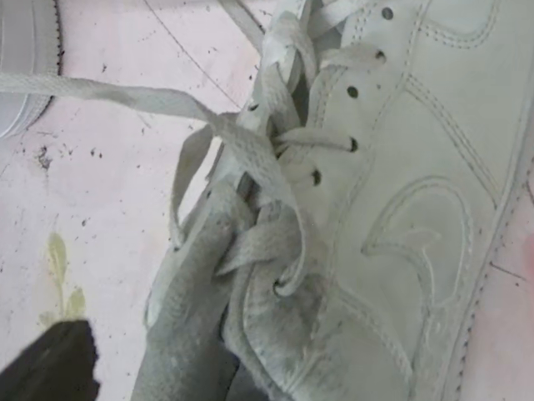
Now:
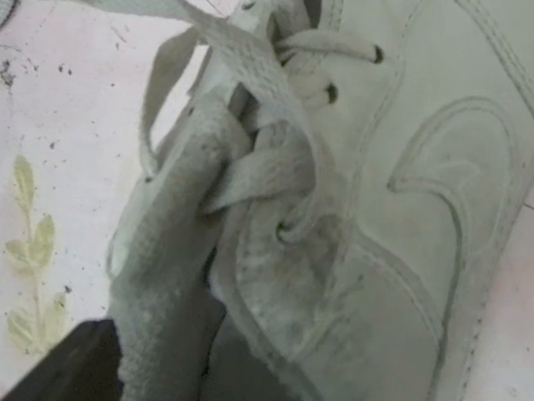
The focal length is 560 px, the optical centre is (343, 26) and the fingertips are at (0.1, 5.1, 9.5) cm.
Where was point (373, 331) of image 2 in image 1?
[350, 366]
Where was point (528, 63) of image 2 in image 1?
[479, 146]
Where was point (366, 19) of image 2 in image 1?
[344, 117]
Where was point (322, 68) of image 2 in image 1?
[309, 158]
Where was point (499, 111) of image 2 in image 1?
[455, 186]
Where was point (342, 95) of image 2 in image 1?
[325, 178]
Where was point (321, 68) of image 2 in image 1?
[308, 158]
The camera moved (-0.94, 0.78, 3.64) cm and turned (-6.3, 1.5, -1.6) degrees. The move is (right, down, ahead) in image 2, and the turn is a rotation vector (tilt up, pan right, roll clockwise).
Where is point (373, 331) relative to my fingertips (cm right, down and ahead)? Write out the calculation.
Match in image 1: (350, 366)
Lens distortion: small
Corrected for the turn = (350, 366) rotated by (6.3, -1.5, 1.6) degrees = (327, 287)
Disparity in x = 327 - 373 = -46 px
Pixels from centre = 327 - 343 = -16 px
Depth = (focal length · move right - pixels from centre · move ahead) / disparity = (560 · (-0.94) - (-16) · 3.64) / (-46) = (-526.4 - (-58.24)) / (-46) = -468.16 / (-46) = 10.2 cm
Right of the camera ≈ 0.5 cm
Down from the camera ≈ 5.2 cm
From the fingertips = (right, down, depth) - fingertips = (0.5, 5.2, 10.2) - (0.1, 5.1, 9.5) = (0.4, 0.1, 0.7) cm
Would the fingertips close on that exact spot? maybe
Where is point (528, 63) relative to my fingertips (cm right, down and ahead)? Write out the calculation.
Match in image 1: (479, 146)
Lens distortion: small
Corrected for the turn = (479, 146) rotated by (6.3, -1.5, 1.6) degrees = (459, 86)
Disparity in x = 459 - 528 = -69 px
Pixels from centre = 459 - 343 = 116 px
Depth = (focal length · move right - pixels from centre · move ahead) / disparity = (560 · (-0.94) - 116 · 3.64) / (-69) = (-526.4 - 422.24) / (-69) = -948.64 / (-69) = 13.7 cm
Right of the camera = (x - centre x) · depth / focal length = (528 - 343) · 13.7 / 560 = 4.5 cm
Down from the camera = (y - centre y) · depth / focal length = (63 - 26) · 13.7 / 560 = 0.9 cm
From the fingertips = (right, down, depth) - fingertips = (4.5, 0.9, 13.7) - (0.1, 5.1, 9.5) = (4.4, -4.2, 4.2) cm
Would the fingertips close on that exact spot? no
